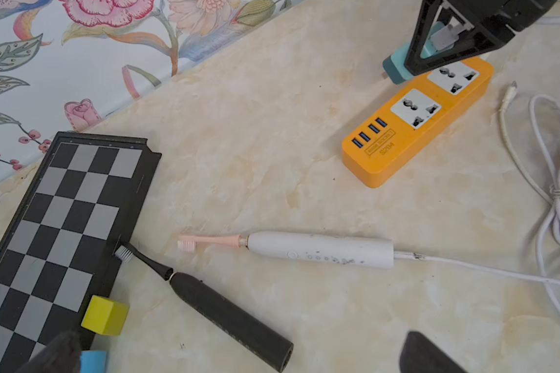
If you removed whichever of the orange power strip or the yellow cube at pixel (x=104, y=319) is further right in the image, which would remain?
the yellow cube
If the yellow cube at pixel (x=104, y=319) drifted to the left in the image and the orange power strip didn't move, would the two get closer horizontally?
no
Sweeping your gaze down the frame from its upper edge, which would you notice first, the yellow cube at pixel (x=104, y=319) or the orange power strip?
the orange power strip
